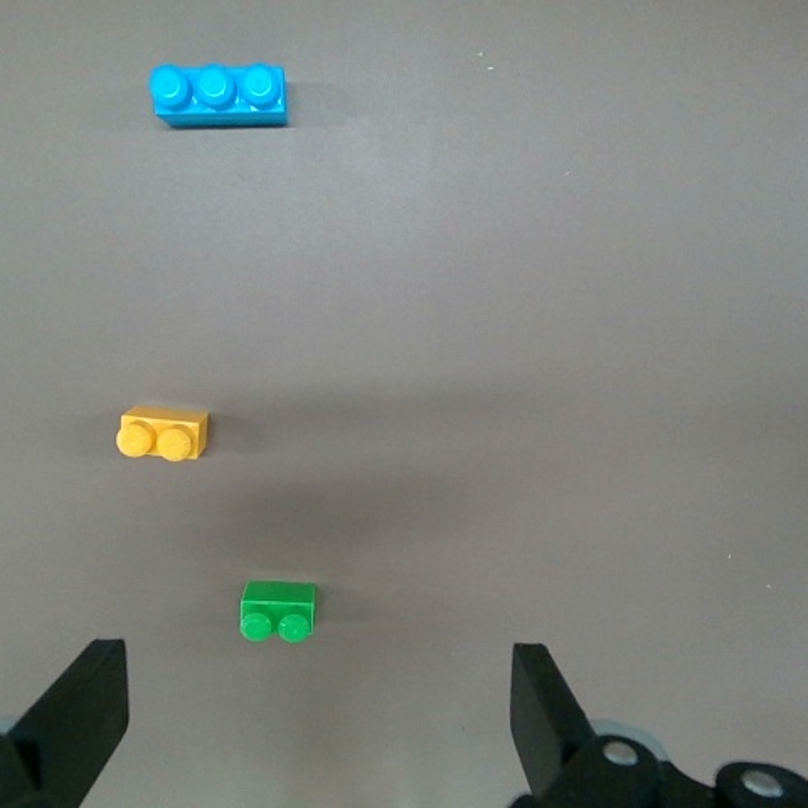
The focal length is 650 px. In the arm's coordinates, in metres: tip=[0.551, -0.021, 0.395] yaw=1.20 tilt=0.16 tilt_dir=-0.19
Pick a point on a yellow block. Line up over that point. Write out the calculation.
Yellow block: pixel (150, 430)
Going straight down, the gripper lands at: (337, 370)
Offset right in the image ≈ -0.150 m
Offset up in the image ≈ -0.037 m
Image right, in the arm's axes = (cos(yaw), sin(yaw)) = (cos(1.20), sin(1.20)) = (0.362, 0.932)
Image up, in the arm's axes = (-sin(yaw), cos(yaw)) = (-0.932, 0.362)
Move = offset right * image right + offset up * image up = -0.150 * (0.362, 0.932) + (-0.037) * (-0.932, 0.362) = (-0.020, -0.153) m
New position = tip + move = (0.551, -0.021) + (-0.020, -0.153) = (0.531, -0.174) m
Length of the move = sqrt((-0.020)^2 + (-0.153)^2) = 0.154 m
Lined up already (within 0.02 m)? 0.154 >= 0.02, so no
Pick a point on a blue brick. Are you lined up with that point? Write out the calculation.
Blue brick: pixel (214, 93)
Going straight down, the gripper lands at: (337, 370)
Offset right in the image ≈ -0.081 m
Offset up in the image ≈ 0.209 m
Image right, in the arm's axes = (cos(yaw), sin(yaw)) = (cos(1.20), sin(1.20)) = (0.362, 0.932)
Image up, in the arm's axes = (-sin(yaw), cos(yaw)) = (-0.932, 0.362)
Move = offset right * image right + offset up * image up = -0.081 * (0.362, 0.932) + 0.209 * (-0.932, 0.362) = (-0.224, 0.000) m
New position = tip + move = (0.551, -0.021) + (-0.224, 0.000) = (0.327, -0.021) m
Length of the move = sqrt((-0.224)^2 + 0.000^2) = 0.224 m
Lined up (within 0.02 m)? 0.224 >= 0.02, so no
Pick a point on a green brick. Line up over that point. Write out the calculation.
Green brick: pixel (275, 606)
Going straight down, the gripper lands at: (337, 370)
Offset right in the image ≈ -0.058 m
Offset up in the image ≈ -0.198 m
Image right, in the arm's axes = (cos(yaw), sin(yaw)) = (cos(1.20), sin(1.20)) = (0.362, 0.932)
Image up, in the arm's axes = (-sin(yaw), cos(yaw)) = (-0.932, 0.362)
Move = offset right * image right + offset up * image up = -0.058 * (0.362, 0.932) + (-0.198) * (-0.932, 0.362) = (0.164, -0.126) m
New position = tip + move = (0.551, -0.021) + (0.164, -0.126) = (0.715, -0.147) m
Length of the move = sqrt(0.164^2 + (-0.126)^2) = 0.207 m
Lined up already (within 0.02 m)? 0.207 >= 0.02, so no
